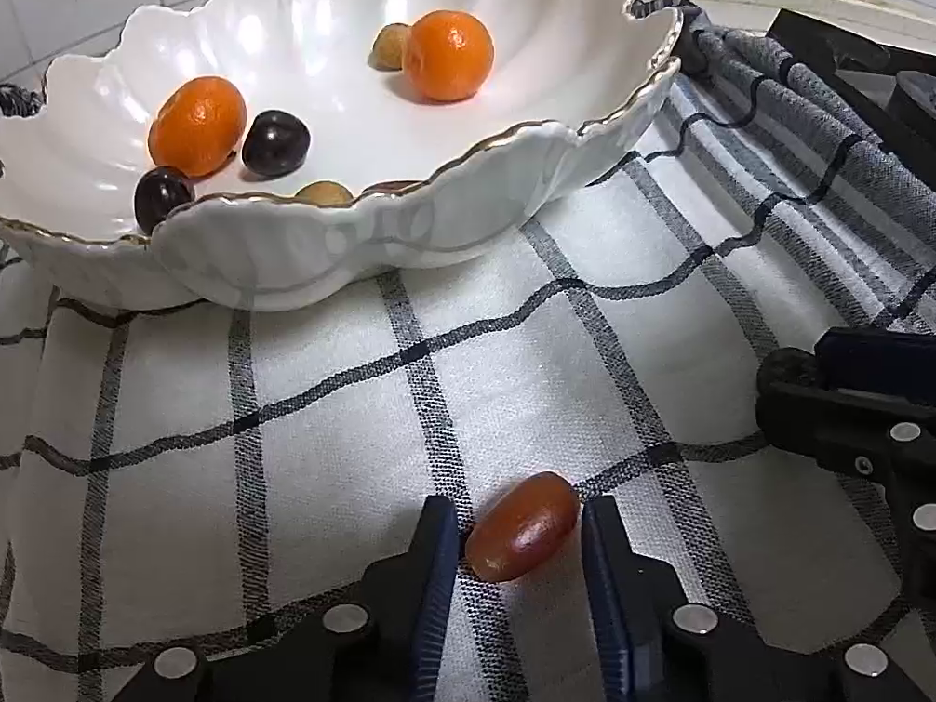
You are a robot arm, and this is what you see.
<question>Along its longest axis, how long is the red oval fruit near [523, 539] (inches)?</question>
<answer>1.2 inches</answer>
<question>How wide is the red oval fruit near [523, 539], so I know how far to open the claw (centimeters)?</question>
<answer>1.8 centimeters</answer>
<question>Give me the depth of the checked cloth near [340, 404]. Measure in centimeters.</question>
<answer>15.3 centimeters</answer>
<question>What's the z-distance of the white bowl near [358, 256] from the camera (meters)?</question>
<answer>0.131 meters</answer>
